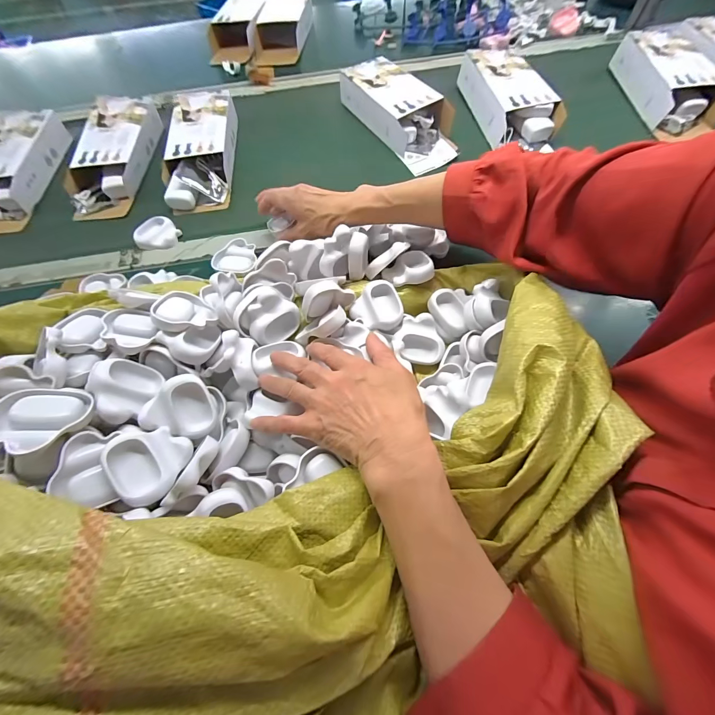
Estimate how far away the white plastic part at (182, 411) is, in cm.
30.1
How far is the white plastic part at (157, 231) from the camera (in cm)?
48.8
